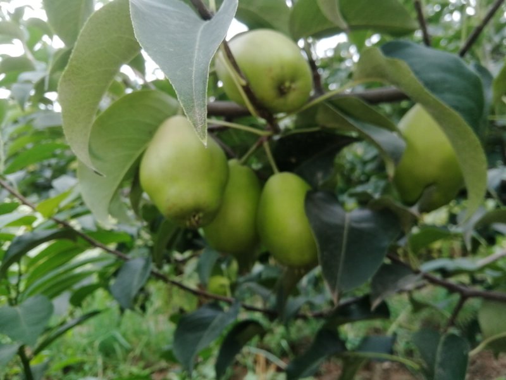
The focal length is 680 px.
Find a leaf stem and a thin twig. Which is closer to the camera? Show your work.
Leaf stem: pixel (240, 127), depth ≈ 47.9 cm
Thin twig: pixel (314, 69), depth ≈ 53.0 cm
Compare the depths: 47.9 < 53.0
Closer to the camera: leaf stem
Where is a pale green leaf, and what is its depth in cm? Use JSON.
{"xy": [120, 144], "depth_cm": 46.2}
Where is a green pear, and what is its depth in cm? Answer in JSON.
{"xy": [183, 174], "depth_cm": 43.0}
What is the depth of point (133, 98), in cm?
45.3
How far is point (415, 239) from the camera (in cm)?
59.2
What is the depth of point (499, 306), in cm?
56.1
